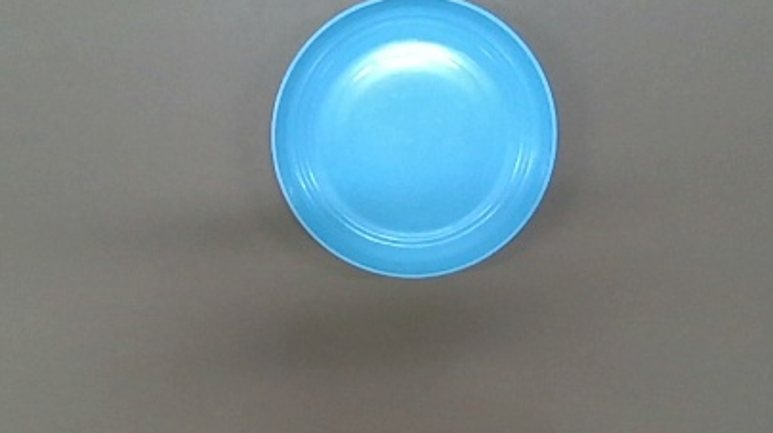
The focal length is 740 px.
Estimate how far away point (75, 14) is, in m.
0.516
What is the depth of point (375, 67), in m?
0.517
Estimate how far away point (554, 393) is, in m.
0.583
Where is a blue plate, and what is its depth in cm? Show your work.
Pixel: (417, 124)
Endpoints: (350, 262), (478, 8)
Size in the image = sqrt((478 - 350)**2 + (262 - 8)**2) = 284 px
Real size ~ 19.6 cm
Distance = focal length * real size / size in the image = 740 * 19.6 / 284 = 51.1 cm
